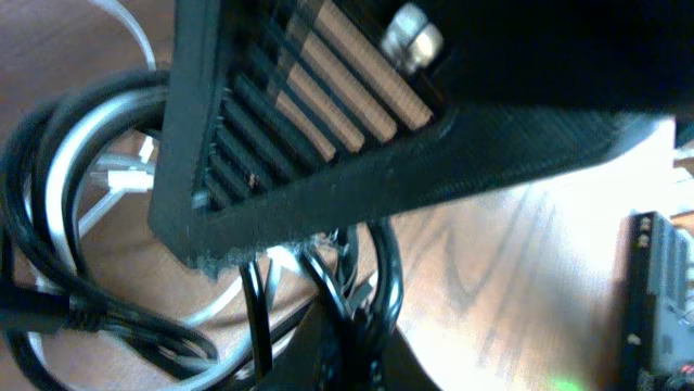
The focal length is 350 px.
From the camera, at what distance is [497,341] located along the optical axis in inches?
10.24

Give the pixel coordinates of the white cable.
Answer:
[56, 179]

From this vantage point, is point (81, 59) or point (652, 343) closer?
point (81, 59)

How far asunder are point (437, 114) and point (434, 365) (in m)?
0.233

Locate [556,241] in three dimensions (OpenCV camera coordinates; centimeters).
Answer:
(19.1, 4.2, 32.2)

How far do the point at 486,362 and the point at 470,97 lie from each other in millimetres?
265

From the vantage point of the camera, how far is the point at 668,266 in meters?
0.346

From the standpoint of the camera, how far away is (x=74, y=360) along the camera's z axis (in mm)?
155

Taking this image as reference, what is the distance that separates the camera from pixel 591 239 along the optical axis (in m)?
0.347

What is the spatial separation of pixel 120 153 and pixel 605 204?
0.441 metres

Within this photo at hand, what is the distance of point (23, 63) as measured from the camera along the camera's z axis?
179 mm

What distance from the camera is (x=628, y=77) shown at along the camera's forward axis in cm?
3.0

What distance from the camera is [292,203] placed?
5.4 centimetres

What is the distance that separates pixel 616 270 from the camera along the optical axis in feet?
1.146

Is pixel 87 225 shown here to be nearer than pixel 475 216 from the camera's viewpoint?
Yes

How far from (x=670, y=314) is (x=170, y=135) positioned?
42.7 centimetres

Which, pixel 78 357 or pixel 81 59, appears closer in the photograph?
pixel 78 357

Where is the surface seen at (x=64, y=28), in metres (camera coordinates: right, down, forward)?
(-0.157, -0.092, 0.192)
